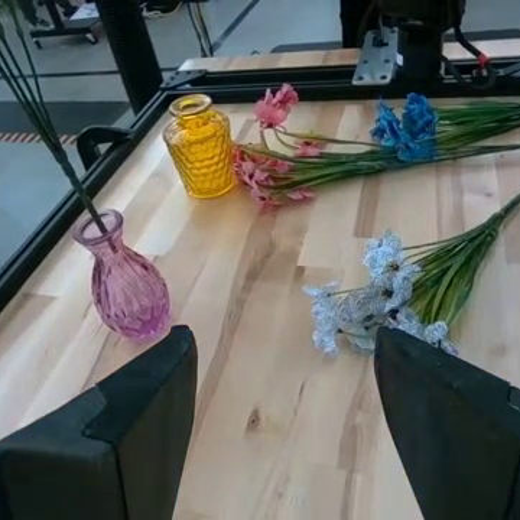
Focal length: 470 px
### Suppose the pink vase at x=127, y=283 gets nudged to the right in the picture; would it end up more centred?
Yes

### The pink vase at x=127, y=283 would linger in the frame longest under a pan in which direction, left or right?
Left

